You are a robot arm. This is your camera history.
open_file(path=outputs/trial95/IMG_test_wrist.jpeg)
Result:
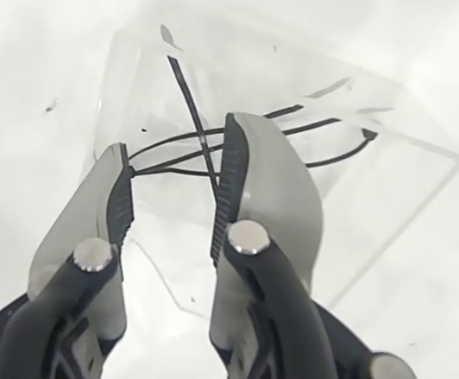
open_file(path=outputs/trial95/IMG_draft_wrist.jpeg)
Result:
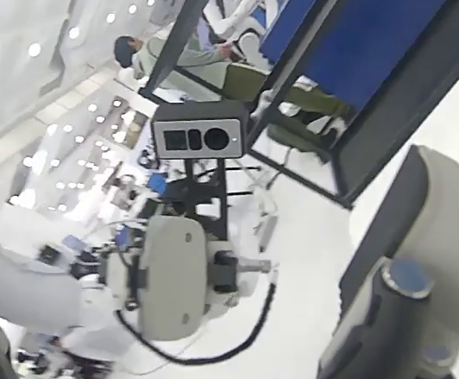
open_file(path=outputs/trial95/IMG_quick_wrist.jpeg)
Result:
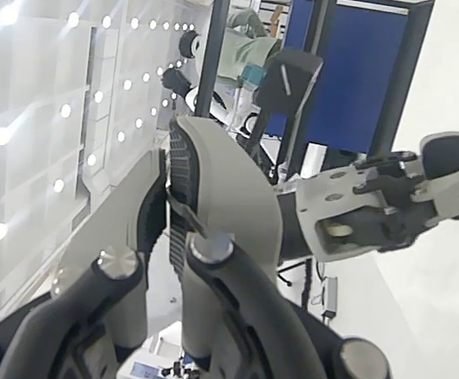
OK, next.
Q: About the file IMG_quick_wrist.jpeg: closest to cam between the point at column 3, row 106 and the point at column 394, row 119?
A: the point at column 394, row 119
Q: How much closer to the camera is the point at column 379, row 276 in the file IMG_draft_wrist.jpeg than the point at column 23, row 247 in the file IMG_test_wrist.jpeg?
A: 11.1 centimeters
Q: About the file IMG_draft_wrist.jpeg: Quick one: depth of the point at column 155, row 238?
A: 20.8 centimeters
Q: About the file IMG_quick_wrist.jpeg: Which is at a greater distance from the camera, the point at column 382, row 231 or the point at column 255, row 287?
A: the point at column 382, row 231
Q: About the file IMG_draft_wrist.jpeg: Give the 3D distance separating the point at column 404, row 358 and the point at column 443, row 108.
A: 54.7 centimeters
